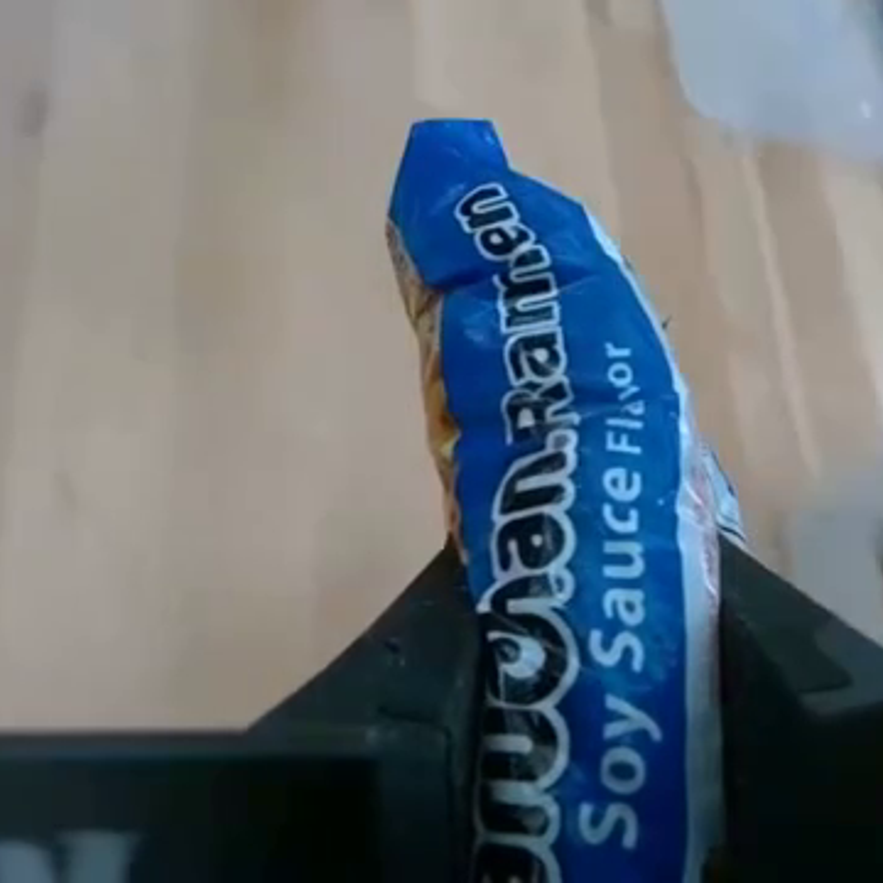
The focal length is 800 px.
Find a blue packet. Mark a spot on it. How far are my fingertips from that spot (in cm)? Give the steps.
Where the fingertips would meet: pixel (558, 577), depth ≈ 10.9 cm
Blue packet: pixel (572, 457), depth ≈ 8.4 cm
Ahead = object depth - fingertip depth = 8.4 - 10.9 = -2.5 cm
Right of the fingertips ≈ -0.1 cm
Down from the fingertips ≈ -1.7 cm
Total distance = √(ahead² + right² + down²) = √((-2.5)² + (-0.1)² + (-1.7)²) = 3.0 cm
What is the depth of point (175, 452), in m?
0.253
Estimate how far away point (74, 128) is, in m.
0.275
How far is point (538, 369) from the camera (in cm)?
8.9
